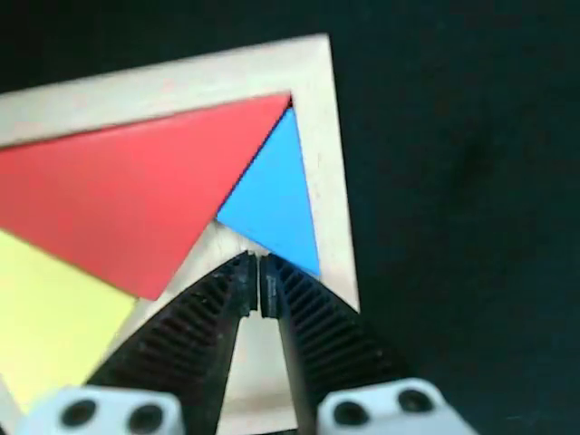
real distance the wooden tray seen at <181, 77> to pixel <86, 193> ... 4.0 cm
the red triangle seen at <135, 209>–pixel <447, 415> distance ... 8.9 cm
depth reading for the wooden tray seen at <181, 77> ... 10.4 cm
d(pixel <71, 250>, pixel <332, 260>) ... 7.6 cm
